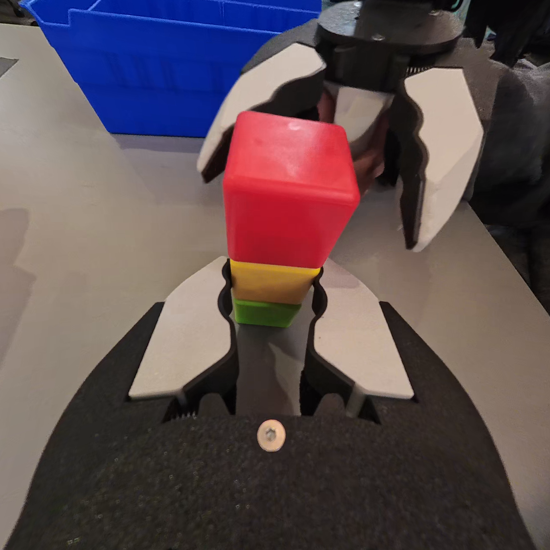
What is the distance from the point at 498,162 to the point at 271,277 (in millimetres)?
304

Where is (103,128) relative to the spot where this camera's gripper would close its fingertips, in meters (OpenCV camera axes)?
(-0.203, -0.166, 0.133)

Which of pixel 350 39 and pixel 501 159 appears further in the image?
pixel 501 159

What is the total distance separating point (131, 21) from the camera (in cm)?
18.6

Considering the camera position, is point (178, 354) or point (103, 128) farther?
point (103, 128)

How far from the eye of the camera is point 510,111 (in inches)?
8.49

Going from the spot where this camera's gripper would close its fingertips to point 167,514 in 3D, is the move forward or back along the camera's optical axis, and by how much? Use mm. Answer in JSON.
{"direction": "back", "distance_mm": 104}

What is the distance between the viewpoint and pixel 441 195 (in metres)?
0.078

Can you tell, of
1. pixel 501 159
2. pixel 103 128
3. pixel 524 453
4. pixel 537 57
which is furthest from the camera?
pixel 537 57

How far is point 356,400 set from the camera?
6.3cm

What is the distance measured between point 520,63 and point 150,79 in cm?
81.9

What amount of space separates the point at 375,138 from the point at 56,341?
0.815 feet

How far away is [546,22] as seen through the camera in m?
1.356

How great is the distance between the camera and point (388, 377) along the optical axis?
64mm

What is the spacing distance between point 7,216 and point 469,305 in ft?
1.340

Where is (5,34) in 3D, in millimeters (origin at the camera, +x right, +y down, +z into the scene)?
(-435, -387, 372)

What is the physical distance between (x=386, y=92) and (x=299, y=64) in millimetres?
52

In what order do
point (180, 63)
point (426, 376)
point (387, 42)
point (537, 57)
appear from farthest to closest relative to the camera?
point (537, 57) > point (180, 63) > point (387, 42) > point (426, 376)

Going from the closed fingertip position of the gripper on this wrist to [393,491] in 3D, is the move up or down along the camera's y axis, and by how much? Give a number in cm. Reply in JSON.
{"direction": "down", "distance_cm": 4.9}

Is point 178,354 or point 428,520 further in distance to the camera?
point 178,354

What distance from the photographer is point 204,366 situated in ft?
0.221

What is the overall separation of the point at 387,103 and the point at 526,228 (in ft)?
1.323

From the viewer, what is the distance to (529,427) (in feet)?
0.511

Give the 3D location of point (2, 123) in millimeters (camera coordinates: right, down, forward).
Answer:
(-308, -171, 261)

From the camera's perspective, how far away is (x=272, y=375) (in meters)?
0.157

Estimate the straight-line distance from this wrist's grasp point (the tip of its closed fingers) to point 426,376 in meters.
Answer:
0.098

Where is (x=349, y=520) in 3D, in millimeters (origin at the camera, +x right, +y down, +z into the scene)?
(12, 41, 38)
